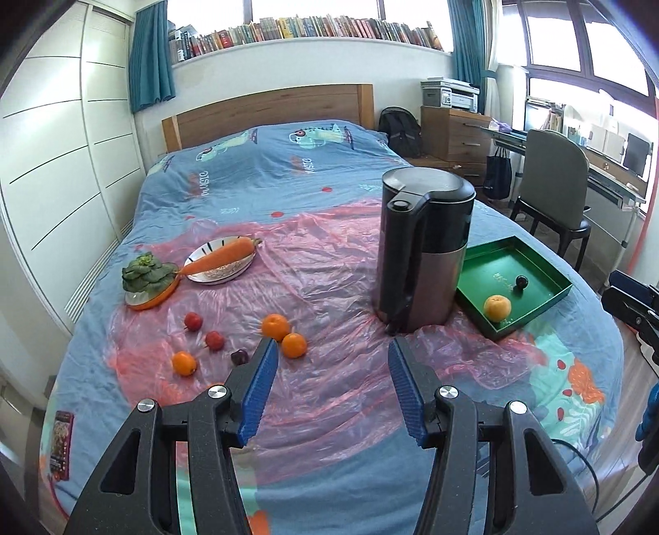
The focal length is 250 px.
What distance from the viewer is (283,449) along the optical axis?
25.9 cm

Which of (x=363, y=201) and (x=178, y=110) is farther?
(x=178, y=110)

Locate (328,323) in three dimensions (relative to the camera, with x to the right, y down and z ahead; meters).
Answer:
(-0.002, 0.075, 0.418)

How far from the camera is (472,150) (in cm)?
158.5

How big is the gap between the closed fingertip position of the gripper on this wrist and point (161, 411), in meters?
0.089

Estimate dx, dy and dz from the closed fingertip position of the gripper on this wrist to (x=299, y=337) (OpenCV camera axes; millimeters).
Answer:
(-47, 56, 251)

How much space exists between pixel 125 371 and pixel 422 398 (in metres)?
0.499

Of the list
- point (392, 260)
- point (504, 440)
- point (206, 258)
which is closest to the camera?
point (504, 440)

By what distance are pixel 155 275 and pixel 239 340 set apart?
306 mm

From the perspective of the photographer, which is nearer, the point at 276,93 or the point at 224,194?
the point at 224,194

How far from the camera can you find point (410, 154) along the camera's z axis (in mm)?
1679

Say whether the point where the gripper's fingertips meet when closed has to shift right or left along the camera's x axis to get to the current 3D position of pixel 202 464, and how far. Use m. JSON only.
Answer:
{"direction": "left", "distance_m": 0.032}

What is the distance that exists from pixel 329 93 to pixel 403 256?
178.0 centimetres

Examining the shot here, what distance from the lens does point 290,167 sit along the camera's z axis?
3.771 feet

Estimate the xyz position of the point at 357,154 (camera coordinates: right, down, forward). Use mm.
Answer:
(152, -697, 1302)

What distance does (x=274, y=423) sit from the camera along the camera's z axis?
0.288m

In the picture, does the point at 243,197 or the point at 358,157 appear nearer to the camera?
the point at 243,197

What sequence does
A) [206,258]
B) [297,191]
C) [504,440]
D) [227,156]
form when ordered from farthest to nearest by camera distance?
[227,156], [297,191], [206,258], [504,440]

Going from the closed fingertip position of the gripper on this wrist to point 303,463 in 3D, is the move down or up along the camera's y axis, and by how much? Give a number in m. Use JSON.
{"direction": "down", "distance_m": 0.188}

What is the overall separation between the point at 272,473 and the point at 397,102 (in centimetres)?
223.5

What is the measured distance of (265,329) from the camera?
39.7cm

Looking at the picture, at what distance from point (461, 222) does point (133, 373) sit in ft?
1.878

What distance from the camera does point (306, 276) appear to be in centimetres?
50.5

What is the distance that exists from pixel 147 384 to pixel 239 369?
0.382 metres

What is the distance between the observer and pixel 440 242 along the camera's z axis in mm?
297

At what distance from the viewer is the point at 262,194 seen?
0.956 meters

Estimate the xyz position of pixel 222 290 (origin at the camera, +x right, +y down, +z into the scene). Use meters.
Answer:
(-0.230, 0.025, 0.505)
